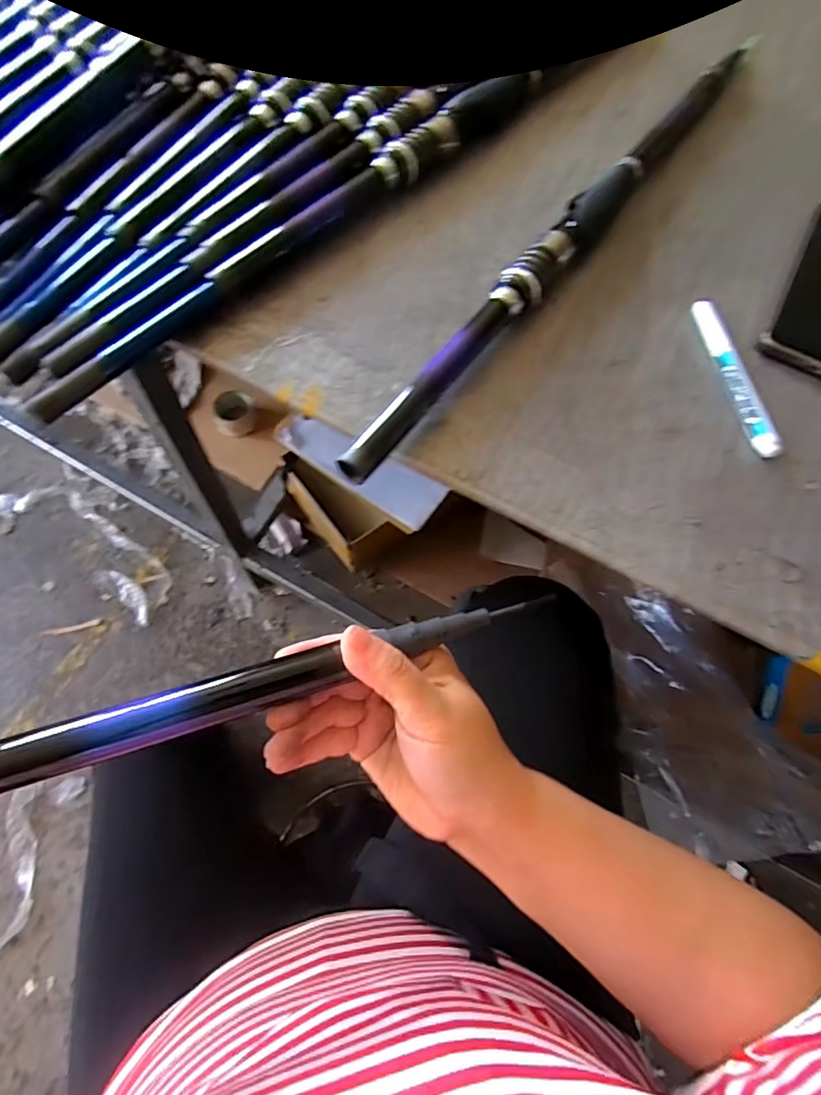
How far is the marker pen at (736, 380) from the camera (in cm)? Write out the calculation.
Edges: (695, 302), (773, 458)
Physical size parallel to the image plane ≈ 11.1 cm
Size in the image = √((773 - 695)² + (458 - 302)²) = 174 px
Focal length ≈ 530 px
Depth = focal length × physical size / size in the image = 530 × 11.1 / 174 = 33.8 cm
